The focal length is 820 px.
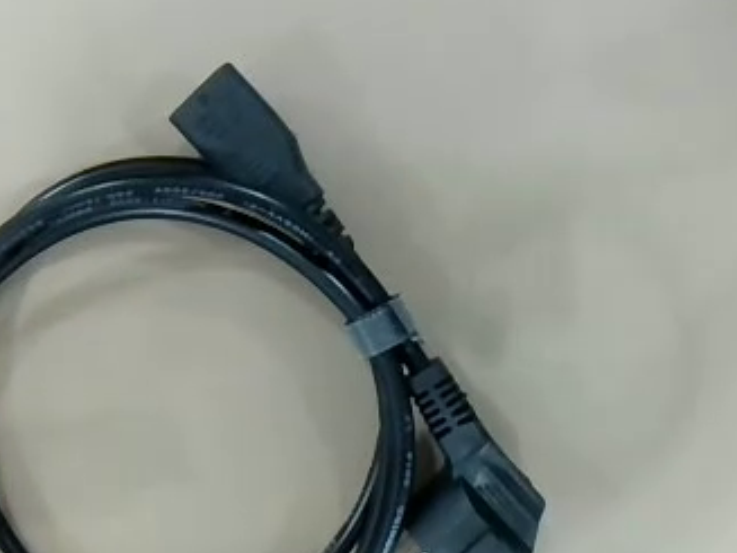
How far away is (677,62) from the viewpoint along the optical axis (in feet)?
0.822

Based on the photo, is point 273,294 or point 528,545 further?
point 273,294

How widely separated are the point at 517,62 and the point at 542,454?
0.122 metres

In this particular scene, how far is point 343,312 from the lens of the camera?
22.2 cm

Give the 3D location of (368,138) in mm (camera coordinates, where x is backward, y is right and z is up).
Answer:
(-242, 0, 41)

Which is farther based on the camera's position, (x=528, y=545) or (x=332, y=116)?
(x=332, y=116)

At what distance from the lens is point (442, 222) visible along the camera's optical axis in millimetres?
244

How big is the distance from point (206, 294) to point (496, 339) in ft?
0.289

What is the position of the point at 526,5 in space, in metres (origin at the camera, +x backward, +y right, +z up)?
(-0.246, 0.049, 0.086)

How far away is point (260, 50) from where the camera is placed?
23.9 centimetres

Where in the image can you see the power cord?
(377,339)

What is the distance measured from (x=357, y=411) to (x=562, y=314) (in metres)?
0.070

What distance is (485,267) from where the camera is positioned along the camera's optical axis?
245 mm

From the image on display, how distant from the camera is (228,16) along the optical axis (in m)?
0.239

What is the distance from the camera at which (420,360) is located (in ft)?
0.724

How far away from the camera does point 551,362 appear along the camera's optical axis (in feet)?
0.808

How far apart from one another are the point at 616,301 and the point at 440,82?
8.7 cm
